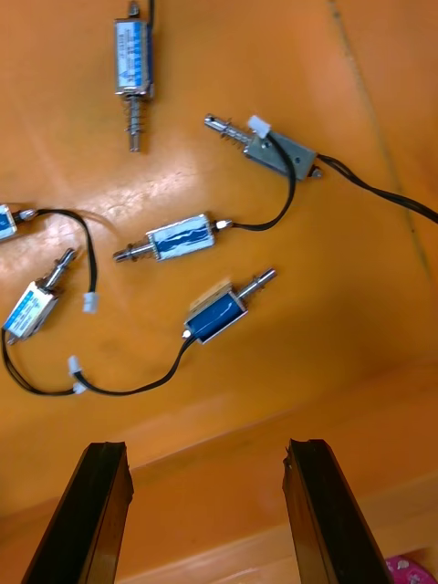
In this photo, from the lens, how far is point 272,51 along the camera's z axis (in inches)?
6.43

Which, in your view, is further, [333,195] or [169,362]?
[169,362]

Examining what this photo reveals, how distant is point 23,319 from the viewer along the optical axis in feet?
0.593

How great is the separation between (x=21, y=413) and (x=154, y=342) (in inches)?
3.69

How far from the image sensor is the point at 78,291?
0.192 metres

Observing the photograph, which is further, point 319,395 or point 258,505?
point 319,395

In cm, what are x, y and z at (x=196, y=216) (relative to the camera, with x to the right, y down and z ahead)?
(-0.6, -3.1, 16.5)

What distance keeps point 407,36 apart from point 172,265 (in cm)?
15.1

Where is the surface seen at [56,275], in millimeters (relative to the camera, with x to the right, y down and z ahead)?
(-78, -4, 181)

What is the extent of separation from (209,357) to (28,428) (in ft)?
0.388

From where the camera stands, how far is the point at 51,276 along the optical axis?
181mm

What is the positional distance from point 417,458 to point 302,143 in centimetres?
15.2

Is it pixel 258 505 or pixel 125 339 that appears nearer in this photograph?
pixel 258 505

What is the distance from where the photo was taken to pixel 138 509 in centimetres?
19.5

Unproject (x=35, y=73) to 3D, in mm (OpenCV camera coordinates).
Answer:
(-84, -101, 170)

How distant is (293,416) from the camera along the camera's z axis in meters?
0.201

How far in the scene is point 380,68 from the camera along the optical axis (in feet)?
0.532

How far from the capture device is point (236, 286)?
18.8cm

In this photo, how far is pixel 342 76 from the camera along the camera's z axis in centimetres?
16.4

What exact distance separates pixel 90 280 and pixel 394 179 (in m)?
0.161

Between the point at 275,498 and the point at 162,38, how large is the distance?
0.220 meters
